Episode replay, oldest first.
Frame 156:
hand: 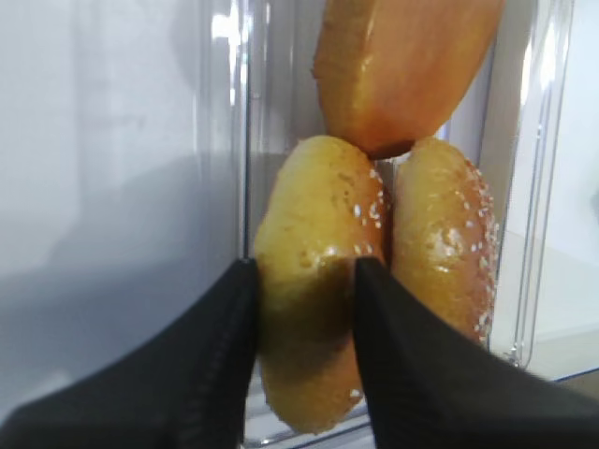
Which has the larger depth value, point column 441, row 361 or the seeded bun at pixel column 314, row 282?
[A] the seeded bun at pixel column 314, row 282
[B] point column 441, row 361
A
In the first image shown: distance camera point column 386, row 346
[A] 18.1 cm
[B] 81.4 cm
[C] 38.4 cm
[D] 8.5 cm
D
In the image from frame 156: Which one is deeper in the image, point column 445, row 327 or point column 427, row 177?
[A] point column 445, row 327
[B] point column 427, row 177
B
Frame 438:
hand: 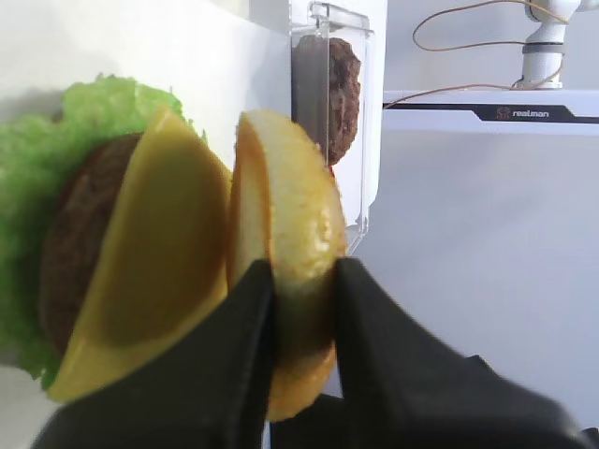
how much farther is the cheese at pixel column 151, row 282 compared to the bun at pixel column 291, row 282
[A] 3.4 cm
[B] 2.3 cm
A
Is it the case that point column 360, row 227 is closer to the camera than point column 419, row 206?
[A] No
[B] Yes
B
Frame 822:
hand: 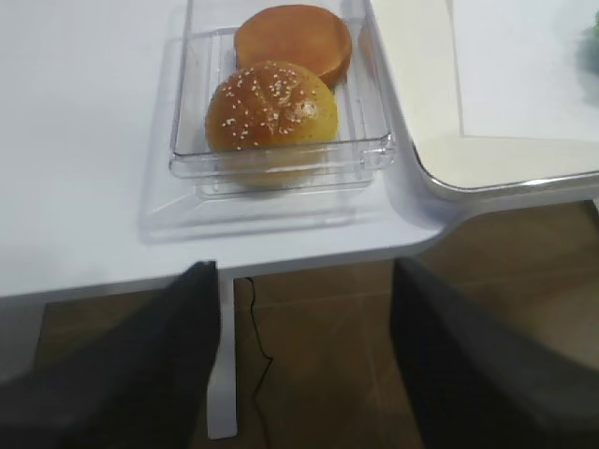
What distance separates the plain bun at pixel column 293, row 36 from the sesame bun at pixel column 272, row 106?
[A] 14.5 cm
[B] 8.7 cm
B
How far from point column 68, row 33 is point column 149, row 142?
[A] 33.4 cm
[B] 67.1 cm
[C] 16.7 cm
C
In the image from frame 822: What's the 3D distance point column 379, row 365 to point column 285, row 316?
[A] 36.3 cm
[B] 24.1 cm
B
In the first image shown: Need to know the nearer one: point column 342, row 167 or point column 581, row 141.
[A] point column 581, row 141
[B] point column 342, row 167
B
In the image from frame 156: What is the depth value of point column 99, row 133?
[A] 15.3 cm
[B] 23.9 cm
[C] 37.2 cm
A
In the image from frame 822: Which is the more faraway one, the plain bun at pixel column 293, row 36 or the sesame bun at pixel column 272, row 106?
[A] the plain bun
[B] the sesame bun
A
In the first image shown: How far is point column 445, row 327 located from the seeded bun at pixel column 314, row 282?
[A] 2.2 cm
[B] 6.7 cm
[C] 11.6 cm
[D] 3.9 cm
D
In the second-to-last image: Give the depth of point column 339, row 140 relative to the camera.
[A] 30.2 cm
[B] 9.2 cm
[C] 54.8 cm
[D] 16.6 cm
A
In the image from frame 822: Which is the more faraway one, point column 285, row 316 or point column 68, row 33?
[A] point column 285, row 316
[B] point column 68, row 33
A
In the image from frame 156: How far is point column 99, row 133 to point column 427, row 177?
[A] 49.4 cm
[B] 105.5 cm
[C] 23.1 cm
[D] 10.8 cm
D
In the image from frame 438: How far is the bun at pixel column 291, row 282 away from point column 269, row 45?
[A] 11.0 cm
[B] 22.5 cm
B
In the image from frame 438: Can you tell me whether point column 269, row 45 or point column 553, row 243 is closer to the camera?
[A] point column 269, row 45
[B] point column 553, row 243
A
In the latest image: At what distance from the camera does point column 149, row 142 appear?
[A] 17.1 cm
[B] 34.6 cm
B
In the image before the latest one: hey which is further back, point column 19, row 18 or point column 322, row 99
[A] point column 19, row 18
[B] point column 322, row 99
B
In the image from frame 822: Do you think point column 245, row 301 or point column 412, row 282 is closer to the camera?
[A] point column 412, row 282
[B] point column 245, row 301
A
